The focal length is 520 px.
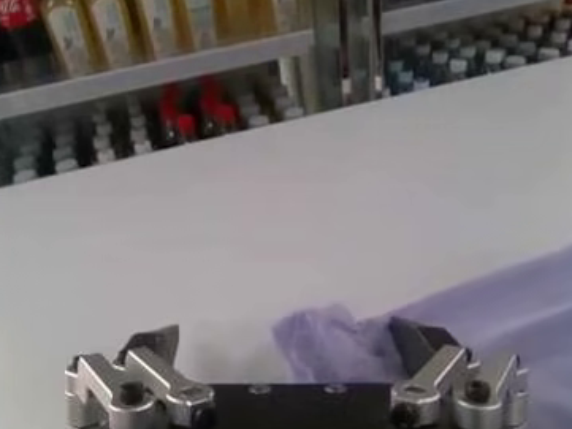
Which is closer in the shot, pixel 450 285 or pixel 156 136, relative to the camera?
pixel 450 285

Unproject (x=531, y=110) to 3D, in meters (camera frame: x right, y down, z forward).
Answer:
(0.189, -0.081, 0.413)

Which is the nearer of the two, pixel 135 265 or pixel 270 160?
pixel 135 265

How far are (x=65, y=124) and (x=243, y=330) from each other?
97.7 cm

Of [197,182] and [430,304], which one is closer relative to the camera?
[430,304]

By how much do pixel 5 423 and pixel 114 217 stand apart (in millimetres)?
155

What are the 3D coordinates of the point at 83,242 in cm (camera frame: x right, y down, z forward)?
(-12.8, 1.8, 32.3)

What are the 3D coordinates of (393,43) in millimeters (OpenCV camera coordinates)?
(248, -395, 1221)

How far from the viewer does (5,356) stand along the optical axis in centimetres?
24.8

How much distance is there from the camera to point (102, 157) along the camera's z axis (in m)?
0.919

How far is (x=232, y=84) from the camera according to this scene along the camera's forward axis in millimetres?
1138

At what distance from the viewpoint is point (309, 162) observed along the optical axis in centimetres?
37.9

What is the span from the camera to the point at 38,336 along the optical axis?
25.7 centimetres

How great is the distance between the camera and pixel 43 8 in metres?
0.795

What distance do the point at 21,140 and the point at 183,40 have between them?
41.5 cm

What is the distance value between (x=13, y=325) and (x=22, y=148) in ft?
2.737

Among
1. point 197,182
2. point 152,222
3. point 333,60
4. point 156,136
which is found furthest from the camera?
point 156,136

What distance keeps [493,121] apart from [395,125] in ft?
0.238

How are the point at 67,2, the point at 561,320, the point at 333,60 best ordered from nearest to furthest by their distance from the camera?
1. the point at 561,320
2. the point at 67,2
3. the point at 333,60

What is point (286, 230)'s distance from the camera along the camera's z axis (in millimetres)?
314

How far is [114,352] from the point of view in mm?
245

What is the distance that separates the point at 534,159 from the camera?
0.354m

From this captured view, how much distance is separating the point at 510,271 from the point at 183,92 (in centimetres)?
90.6
